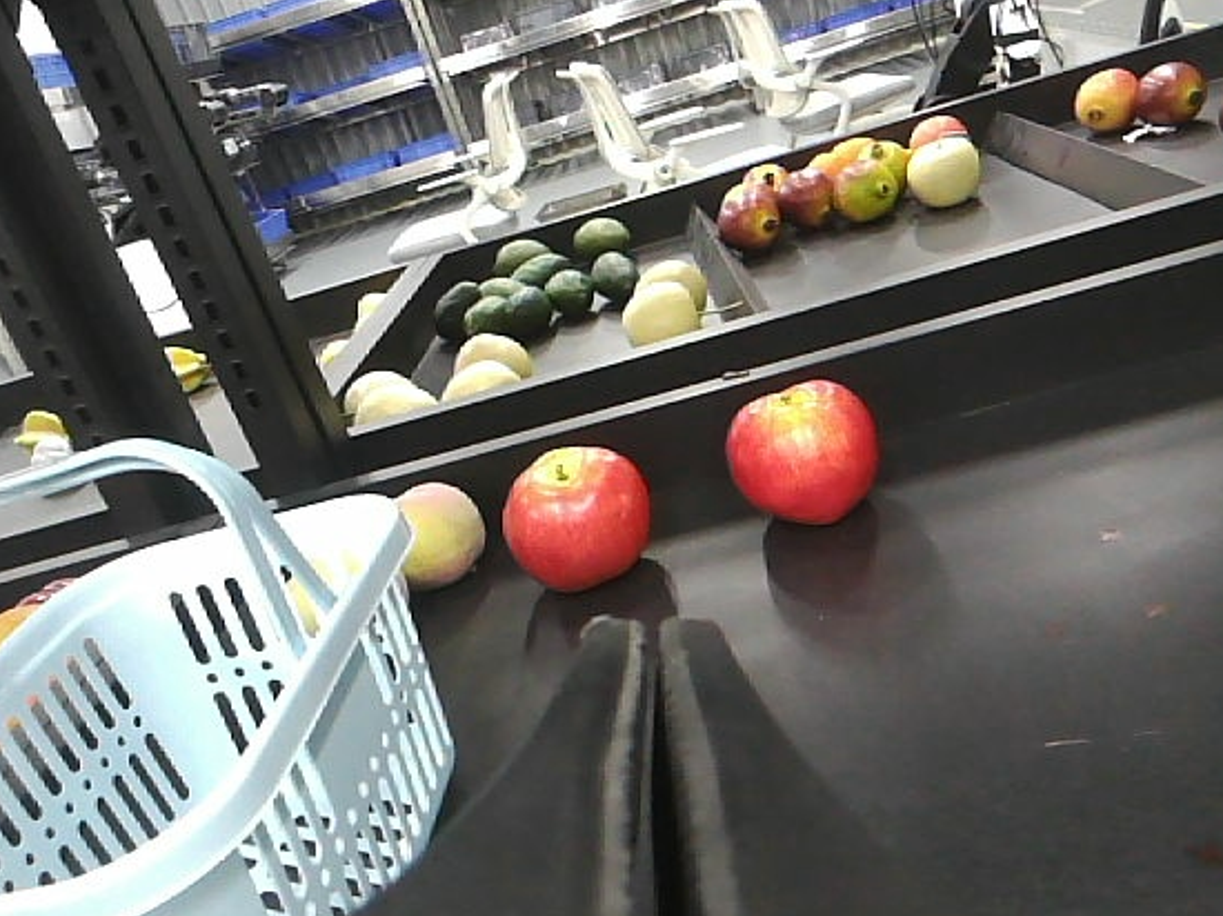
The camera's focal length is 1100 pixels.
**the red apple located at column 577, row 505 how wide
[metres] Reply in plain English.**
From the image, the width of the red apple located at column 577, row 505 is estimated at 0.096 m.

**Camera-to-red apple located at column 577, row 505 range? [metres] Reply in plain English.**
From the lens, the red apple located at column 577, row 505 is about 0.694 m away.

